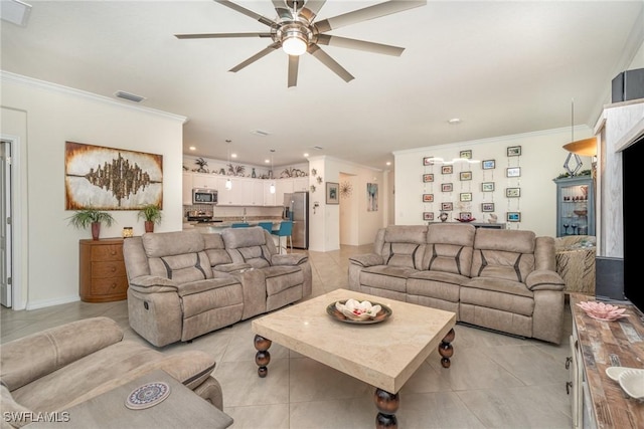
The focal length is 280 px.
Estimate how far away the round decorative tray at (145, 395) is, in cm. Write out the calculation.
Edges: (124, 403), (170, 388)
True span ≈ 15.0 cm
Span in pixels = √((170 - 124)² + (403 - 388)²) = 48 px
Depth = focal length · true span / span in pixels = 280 · 15.0 / 48 = 87.5 cm
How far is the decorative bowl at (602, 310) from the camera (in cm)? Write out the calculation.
Edges: (576, 305), (628, 314)
True span ≈ 27.5 cm
Span in pixels = √((628 - 576)² + (314 - 305)²) = 53 px
Depth = focal length · true span / span in pixels = 280 · 27.5 / 53 = 145.3 cm
